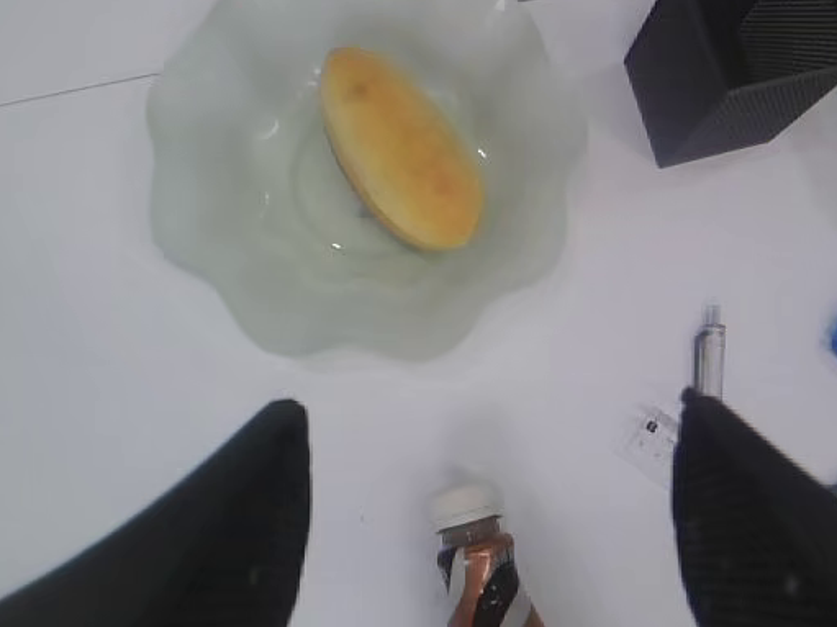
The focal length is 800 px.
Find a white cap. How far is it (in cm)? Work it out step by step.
Location: (469, 503)
Edges: (431, 512), (498, 495)
Span in pixels = sqrt((498 - 431)^2 + (512 - 495)^2) = 69 px
Physical span: about 3.3 cm
Depth = focal length * physical span / span in pixels = 800 * 3.3 / 69 = 38.3 cm
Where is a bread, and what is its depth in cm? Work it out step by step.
Location: (400, 151)
Edges: (330, 53), (464, 244)
Span in pixels = sqrt((464 - 330)^2 + (244 - 53)^2) = 233 px
Physical span: about 11.8 cm
Depth = focal length * physical span / span in pixels = 800 * 11.8 / 233 = 40.5 cm
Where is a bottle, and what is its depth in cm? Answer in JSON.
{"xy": [495, 622], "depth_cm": 36.2}
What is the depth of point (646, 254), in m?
0.458
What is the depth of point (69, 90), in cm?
45.2
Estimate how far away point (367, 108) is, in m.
0.394
